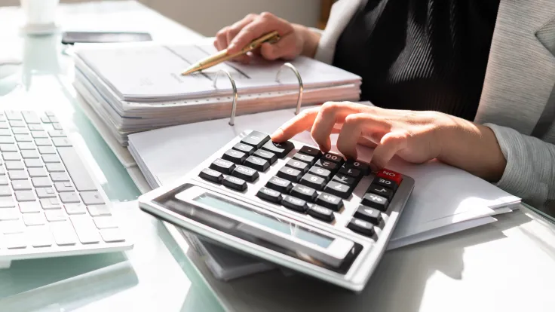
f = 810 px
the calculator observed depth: 527mm
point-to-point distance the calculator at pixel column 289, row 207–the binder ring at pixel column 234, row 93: 200mm
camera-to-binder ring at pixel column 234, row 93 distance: 701mm
